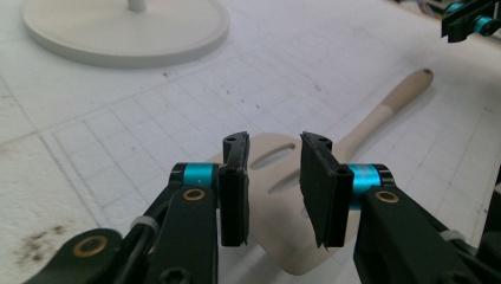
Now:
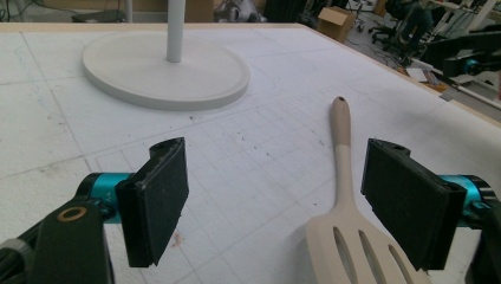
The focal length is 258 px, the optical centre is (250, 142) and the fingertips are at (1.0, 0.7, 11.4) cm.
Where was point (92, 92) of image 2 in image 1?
[41, 56]
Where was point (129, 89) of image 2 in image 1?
[85, 47]
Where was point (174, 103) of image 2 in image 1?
[142, 59]
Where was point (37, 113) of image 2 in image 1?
out of view
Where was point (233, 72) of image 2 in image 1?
[209, 18]
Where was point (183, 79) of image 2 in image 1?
[150, 31]
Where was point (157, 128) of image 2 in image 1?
[125, 90]
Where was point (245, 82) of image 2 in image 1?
[224, 27]
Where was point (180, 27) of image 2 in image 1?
out of view
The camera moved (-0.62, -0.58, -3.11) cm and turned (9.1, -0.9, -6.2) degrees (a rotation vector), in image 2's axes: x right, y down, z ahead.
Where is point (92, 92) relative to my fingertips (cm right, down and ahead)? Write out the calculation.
Match in image 1: (41, 56)
Lens distortion: small
Without the rotation = (41, 56) rotated by (-9.1, 0.9, 6.2) degrees = (64, 80)
Disparity in x = 64 − 92 = -28 px
Pixels from centre = 64 − 250 = -186 px
Depth = (focal length × move right − pixels from centre × move ahead) ÷ disparity = (258 × (-0.62) − (-186) × (-3.11)) ÷ (-28) = (-159.96 − 578.46) ÷ (-28) = -738.42 ÷ (-28) = 26.4 cm
Right of the camera ≈ -16.4 cm
Down from the camera ≈ -5.1 cm
From the fingertips = (right, down, depth) − fingertips = (-16.4, -5.1, 26.4) − (1.0, 0.7, 11.4) = (-17.4, -5.8, 15.0) cm
If I closed now, would that point be between the fingertips? no
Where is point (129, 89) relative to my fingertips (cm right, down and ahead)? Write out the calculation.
Match in image 1: (85, 47)
Lens distortion: small
Without the rotation = (85, 47) rotated by (-9.1, 0.9, 6.2) degrees = (107, 76)
Disparity in x = 107 − 129 = -22 px
Pixels from centre = 107 − 250 = -143 px
Depth = (focal length × move right − pixels from centre × move ahead) ÷ disparity = (258 × (-0.62) − (-143) × (-3.11)) ÷ (-22) = (-159.96 − 444.73) ÷ (-22) = -604.69 ÷ (-22) = 27.5 cm
Right of the camera ≈ -13.1 cm
Down from the camera ≈ -5.7 cm
From the fingertips = (right, down, depth) − fingertips = (-13.1, -5.7, 27.5) − (1.0, 0.7, 11.4) = (-14.1, -6.4, 16.1) cm
If I closed now, would that point be between the fingertips? no
